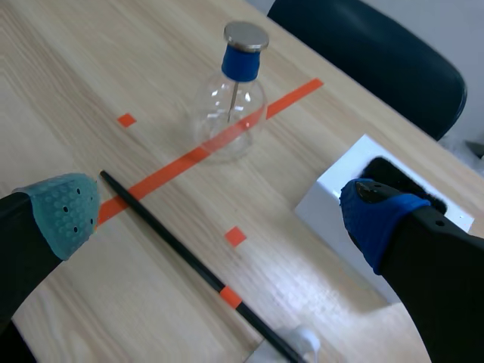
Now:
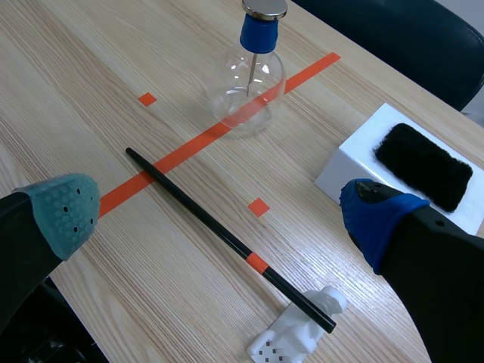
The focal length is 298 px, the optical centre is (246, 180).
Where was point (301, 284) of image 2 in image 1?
[275, 319]
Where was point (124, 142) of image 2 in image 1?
[99, 164]
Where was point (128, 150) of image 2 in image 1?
[102, 172]
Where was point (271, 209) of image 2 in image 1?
[249, 238]
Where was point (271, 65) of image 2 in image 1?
[253, 93]
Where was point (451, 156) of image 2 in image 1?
[426, 192]
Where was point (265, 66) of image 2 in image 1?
[246, 94]
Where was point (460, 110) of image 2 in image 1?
[438, 140]
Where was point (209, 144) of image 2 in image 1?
[187, 169]
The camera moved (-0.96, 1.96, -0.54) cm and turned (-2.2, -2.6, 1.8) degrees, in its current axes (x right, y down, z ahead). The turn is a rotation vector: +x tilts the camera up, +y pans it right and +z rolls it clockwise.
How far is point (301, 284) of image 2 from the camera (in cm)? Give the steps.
Match in image 1: (275, 319)
Lens distortion: small
Corrected for the turn = (275, 319) rotated by (2.2, 2.6, -1.8) degrees = (292, 305)
Parallax in y = 305 − 284 = 21 px
Pixels from centre = 305 − 180 = 125 px
Depth = (focal length × move down − pixels from centre × move ahead) / parallax = (298 × 1.96 − 125 × (-0.54)) / 21 = (584.08 − (-67.5)) / 21 = 651.58 / 21 = 31.0 cm
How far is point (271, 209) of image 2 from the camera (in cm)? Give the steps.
Match in image 1: (249, 238)
Lens distortion: small
Corrected for the turn = (249, 238) rotated by (2.2, 2.6, -1.8) degrees = (264, 226)
Parallax in y = 226 − 209 = 17 px
Pixels from centre = 226 − 180 = 46 px
Depth = (focal length × move down − pixels from centre × move ahead) / parallax = (298 × 1.96 − 46 × (-0.54)) / 17 = (584.08 − (-24.84)) / 17 = 608.92 / 17 = 35.8 cm
